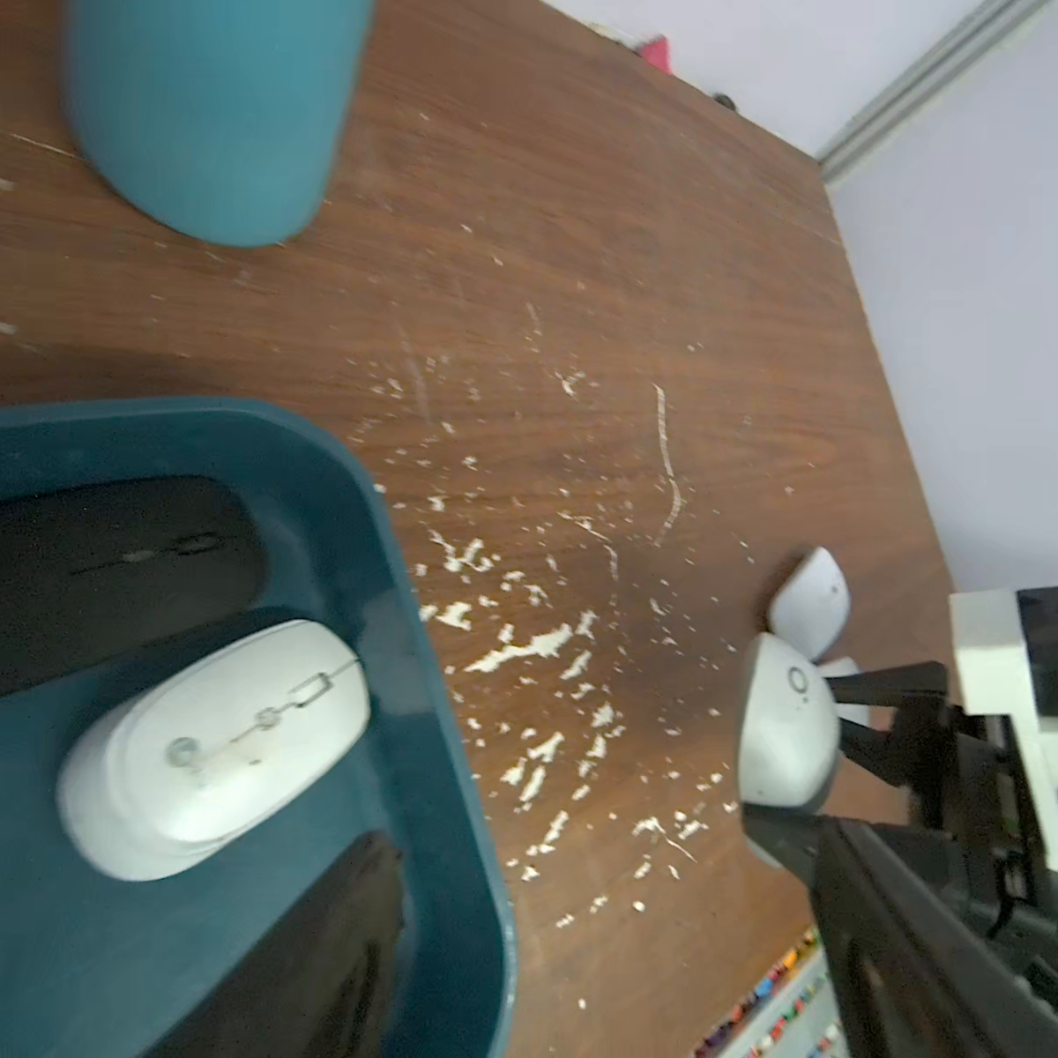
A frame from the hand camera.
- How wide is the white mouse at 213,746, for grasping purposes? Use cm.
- The white mouse at 213,746: about 5.6 centimetres.
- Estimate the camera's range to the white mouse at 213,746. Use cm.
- Roughly 20.0 centimetres from the viewpoint.
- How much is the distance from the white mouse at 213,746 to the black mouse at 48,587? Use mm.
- Just about 69 millimetres.
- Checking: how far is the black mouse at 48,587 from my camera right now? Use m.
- The camera is 0.188 metres from the black mouse at 48,587.
